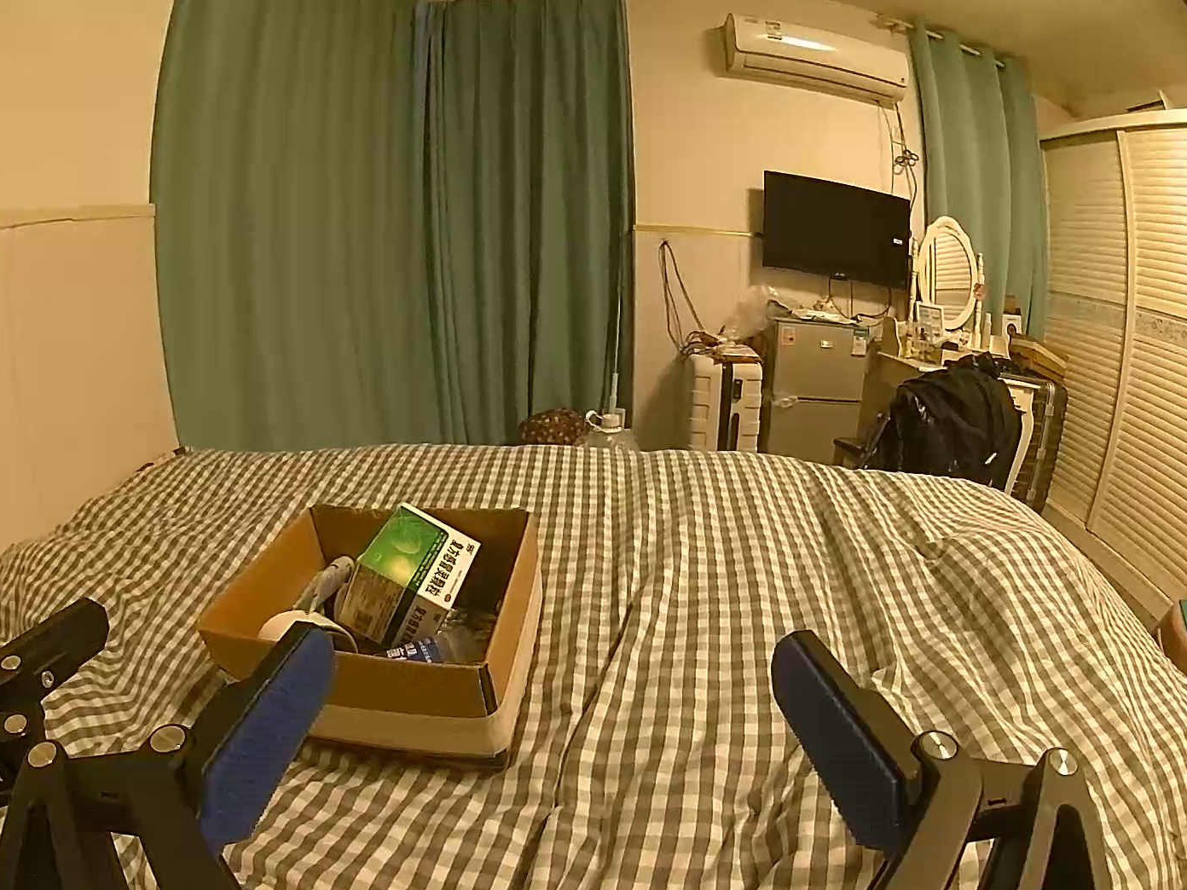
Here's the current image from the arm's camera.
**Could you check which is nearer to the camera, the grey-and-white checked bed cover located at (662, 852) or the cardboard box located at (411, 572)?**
the grey-and-white checked bed cover

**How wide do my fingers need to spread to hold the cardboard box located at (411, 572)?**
3.1in

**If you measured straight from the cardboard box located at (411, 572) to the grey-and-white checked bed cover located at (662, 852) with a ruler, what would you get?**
10.3in

